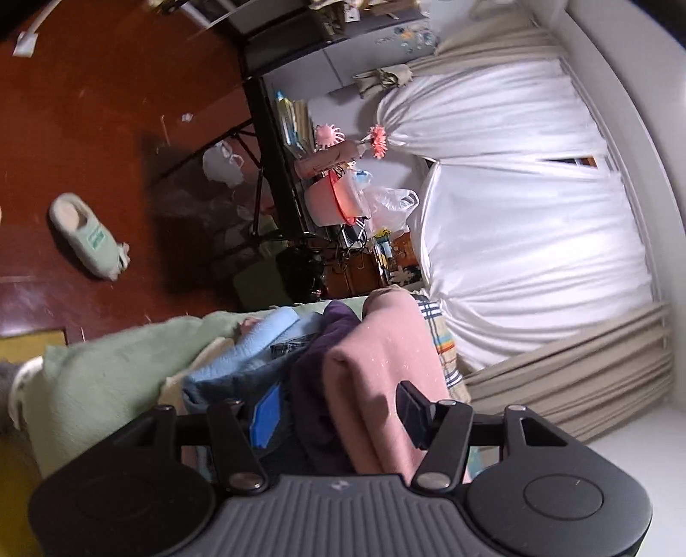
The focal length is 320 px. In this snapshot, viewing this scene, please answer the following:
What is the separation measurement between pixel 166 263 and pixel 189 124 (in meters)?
0.722

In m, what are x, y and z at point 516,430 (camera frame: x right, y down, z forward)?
(0.050, 0.034, 0.075)

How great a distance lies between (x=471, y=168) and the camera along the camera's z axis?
1912 mm

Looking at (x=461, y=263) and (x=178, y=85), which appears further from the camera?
(x=461, y=263)

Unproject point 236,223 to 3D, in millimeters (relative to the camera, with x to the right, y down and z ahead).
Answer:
(-459, -385, 1326)

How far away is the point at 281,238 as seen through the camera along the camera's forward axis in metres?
0.826

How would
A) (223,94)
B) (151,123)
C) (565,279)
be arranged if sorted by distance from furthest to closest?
(565,279), (223,94), (151,123)

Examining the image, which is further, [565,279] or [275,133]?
[565,279]

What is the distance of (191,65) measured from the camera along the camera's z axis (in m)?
1.175

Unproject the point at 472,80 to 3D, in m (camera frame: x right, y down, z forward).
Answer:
(1.005, -1.742, 1.791)

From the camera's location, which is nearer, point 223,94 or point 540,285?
point 223,94

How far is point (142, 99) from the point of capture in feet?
2.805

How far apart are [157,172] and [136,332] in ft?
3.014

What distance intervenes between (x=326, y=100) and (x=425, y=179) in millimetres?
1094

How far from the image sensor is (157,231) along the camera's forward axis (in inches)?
34.88

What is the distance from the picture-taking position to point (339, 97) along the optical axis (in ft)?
7.137

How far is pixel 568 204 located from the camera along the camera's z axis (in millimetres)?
1735

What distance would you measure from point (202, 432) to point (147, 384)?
8.53 inches

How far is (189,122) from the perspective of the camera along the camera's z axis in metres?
1.124

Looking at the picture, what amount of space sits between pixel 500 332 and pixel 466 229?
2.312 feet

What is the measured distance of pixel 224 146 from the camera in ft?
3.799

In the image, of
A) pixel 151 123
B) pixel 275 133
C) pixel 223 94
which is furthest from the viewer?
pixel 223 94

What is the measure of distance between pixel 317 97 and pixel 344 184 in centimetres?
202.8
